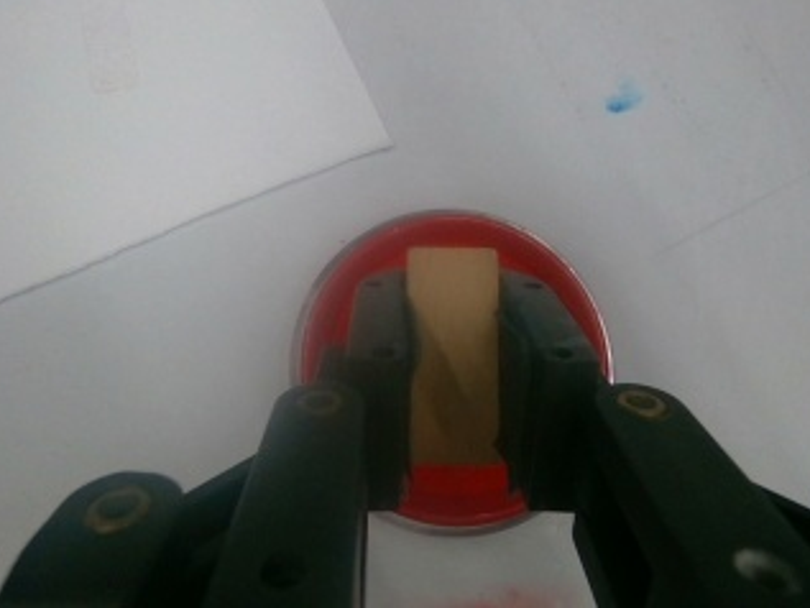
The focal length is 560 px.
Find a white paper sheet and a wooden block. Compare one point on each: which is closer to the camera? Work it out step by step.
White paper sheet: pixel (77, 116), depth ≈ 15.4 cm
Wooden block: pixel (450, 272), depth ≈ 9.7 cm
Comparison: 9.7 < 15.4
Closer: wooden block
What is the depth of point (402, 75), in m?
0.165
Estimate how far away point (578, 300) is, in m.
0.140
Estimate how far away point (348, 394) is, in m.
0.074
